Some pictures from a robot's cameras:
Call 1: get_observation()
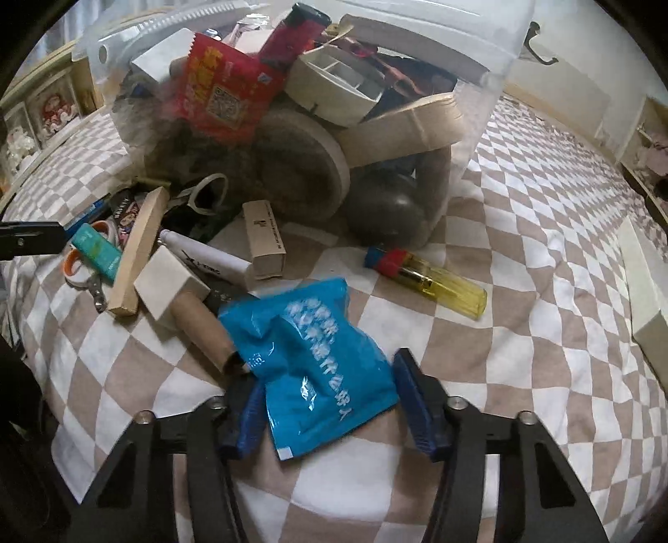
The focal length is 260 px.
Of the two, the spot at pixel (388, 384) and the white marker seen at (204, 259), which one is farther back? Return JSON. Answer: {"result": "white marker seen at (204, 259)"}
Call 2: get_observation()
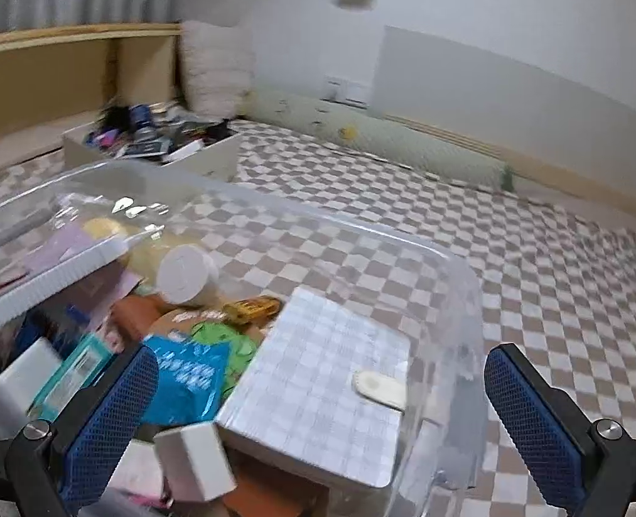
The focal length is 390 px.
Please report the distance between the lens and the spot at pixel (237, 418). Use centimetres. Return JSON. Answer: {"result_cm": 18.9}
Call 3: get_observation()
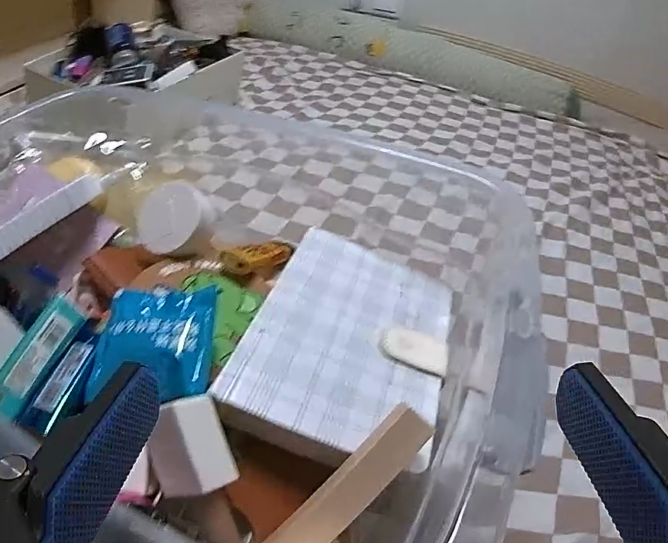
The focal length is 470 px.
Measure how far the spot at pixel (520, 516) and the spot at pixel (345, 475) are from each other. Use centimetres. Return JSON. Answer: {"result_cm": 20.1}
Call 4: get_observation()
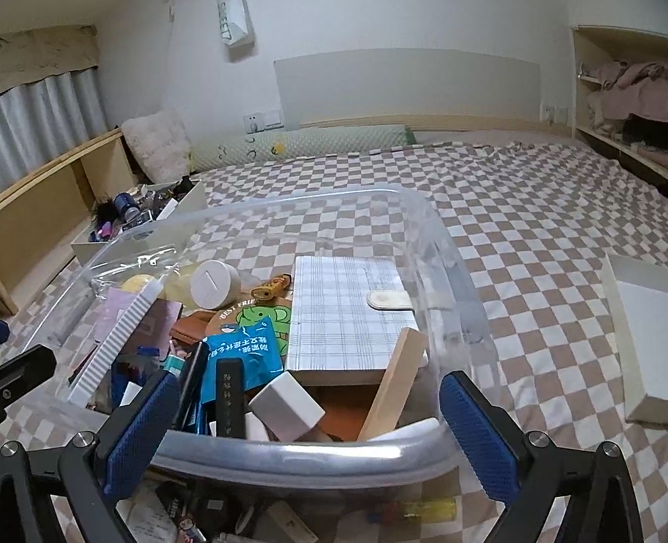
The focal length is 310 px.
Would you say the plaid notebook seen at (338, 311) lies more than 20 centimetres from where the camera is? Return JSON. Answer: {"result": true}
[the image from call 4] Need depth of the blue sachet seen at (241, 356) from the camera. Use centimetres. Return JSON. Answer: {"result_cm": 20.8}
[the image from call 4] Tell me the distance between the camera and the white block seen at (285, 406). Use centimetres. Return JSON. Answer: {"result_cm": 17.3}
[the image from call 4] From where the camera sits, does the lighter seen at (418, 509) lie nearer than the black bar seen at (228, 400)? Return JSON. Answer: {"result": false}
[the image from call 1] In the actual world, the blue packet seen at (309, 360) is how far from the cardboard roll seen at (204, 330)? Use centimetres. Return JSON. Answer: {"result_cm": 5.4}
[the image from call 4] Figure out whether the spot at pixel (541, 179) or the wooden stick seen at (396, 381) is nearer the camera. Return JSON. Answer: {"result": "wooden stick seen at (396, 381)"}
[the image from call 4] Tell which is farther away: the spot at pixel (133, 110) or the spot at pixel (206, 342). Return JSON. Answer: {"result": "spot at pixel (133, 110)"}
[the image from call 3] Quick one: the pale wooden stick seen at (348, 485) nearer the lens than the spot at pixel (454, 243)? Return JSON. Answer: {"result": true}
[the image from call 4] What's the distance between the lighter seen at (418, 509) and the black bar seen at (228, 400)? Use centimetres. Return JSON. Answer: {"result_cm": 20.0}
